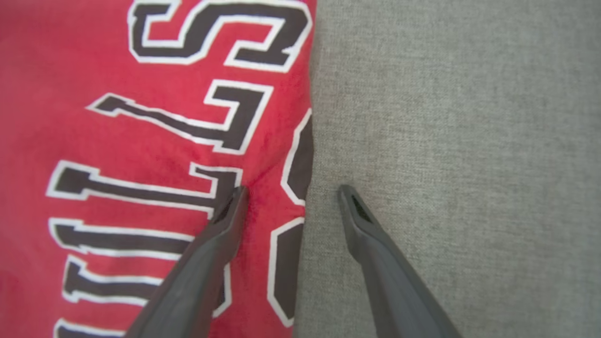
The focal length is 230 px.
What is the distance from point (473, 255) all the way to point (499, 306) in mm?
23

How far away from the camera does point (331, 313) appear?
10.0 cm

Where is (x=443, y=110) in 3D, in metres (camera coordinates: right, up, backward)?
(0.063, 0.033, -0.101)

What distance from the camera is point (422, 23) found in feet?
0.353

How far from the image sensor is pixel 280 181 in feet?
0.347

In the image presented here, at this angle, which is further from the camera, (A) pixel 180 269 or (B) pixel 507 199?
(B) pixel 507 199

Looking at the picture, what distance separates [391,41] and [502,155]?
7.1cm

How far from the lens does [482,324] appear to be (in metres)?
0.091

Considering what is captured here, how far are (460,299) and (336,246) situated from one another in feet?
0.179

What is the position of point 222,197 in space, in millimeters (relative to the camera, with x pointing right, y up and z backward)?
(-35, -5, -103)

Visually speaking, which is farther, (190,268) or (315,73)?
(315,73)

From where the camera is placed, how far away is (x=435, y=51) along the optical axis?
0.105 m

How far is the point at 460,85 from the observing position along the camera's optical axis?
10.1 cm

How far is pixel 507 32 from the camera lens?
0.102 meters

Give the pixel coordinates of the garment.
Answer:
[141, 141]

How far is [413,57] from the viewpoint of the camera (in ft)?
0.347

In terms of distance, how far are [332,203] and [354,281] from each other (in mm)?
35
